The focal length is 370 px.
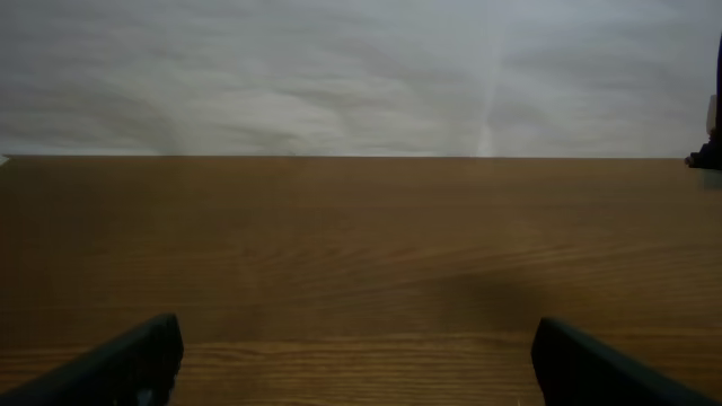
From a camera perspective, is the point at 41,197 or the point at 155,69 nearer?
the point at 41,197

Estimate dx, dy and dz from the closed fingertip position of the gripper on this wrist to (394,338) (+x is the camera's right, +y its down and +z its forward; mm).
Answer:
(35, 78, 212)

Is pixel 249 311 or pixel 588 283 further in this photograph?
pixel 588 283

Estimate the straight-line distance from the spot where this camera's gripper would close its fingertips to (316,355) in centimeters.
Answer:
21.5

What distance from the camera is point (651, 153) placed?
0.672 metres

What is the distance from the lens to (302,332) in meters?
0.312

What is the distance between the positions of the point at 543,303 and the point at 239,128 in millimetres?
504

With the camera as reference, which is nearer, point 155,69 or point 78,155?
point 155,69

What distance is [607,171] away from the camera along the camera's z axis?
617 millimetres

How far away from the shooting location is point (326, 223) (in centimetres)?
45.8

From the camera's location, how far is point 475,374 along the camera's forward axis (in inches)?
11.01

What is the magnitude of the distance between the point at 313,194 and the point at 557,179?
1.288ft

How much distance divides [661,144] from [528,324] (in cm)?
57.4

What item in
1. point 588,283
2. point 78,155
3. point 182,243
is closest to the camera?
point 588,283

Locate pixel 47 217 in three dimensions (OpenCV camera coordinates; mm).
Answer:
(-382, 16, 454)

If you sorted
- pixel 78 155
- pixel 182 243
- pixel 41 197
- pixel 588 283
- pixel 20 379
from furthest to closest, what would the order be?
pixel 78 155
pixel 41 197
pixel 182 243
pixel 588 283
pixel 20 379

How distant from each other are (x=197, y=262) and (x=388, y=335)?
21.6 cm

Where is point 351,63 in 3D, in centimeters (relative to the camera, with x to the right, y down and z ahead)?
(-0.2, -21.8, 56.6)

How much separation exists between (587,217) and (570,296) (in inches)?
7.14

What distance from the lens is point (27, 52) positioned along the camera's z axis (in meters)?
0.528

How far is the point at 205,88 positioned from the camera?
22.54 inches

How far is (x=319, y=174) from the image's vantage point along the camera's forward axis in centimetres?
57.9

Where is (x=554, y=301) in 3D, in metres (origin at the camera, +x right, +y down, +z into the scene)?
(0.193, 0.094, 0.349)

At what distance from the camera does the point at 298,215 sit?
47.2 cm

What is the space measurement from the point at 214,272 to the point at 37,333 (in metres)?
0.146

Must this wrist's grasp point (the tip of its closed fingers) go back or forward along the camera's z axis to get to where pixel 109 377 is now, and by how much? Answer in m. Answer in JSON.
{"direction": "back", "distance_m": 0.024}

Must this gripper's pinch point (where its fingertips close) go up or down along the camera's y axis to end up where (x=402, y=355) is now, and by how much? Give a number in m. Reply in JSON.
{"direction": "down", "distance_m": 0.087}
